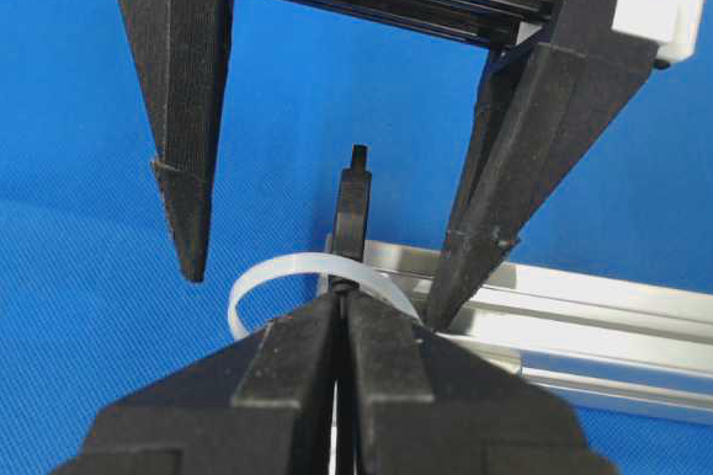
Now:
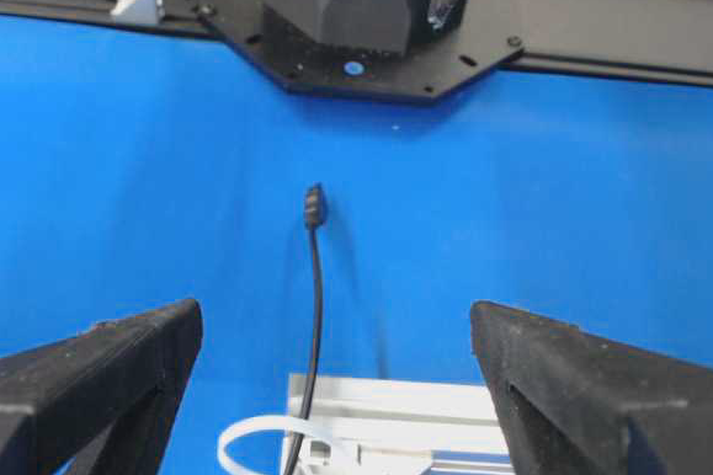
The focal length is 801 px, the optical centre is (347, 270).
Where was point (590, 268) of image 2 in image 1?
[708, 154]
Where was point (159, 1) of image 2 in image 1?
out of view
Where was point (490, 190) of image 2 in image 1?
hidden
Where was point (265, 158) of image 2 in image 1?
out of view
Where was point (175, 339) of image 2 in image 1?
on the gripper
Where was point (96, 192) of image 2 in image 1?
[76, 2]
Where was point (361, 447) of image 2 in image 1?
hidden
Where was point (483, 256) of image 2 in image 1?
hidden
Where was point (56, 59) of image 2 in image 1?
out of view
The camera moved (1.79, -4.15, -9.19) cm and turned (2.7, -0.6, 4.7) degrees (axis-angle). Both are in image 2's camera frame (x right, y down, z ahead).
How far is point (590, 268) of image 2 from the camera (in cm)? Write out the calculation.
Same point in image 1: (708, 154)
Lens distortion: small
Corrected for the turn = (708, 154) rotated by (-2.7, 0.6, -4.7) degrees = (707, 162)
Shift in x = 707 - 590 = 117 px
Pixels from centre = 707 - 347 = 360 px
Depth = (focal length · move right - pixels from centre · move ahead) / shift = (801 · 1.79 - 360 · (-9.19)) / 117 = (1433.79 - (-3308.4)) / 117 = 4742.19 / 117 = 40.5 cm
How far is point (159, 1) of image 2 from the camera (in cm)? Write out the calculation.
Same point in image 1: out of view, so can't triangulate
Estimated depth ≈ 51.1 cm
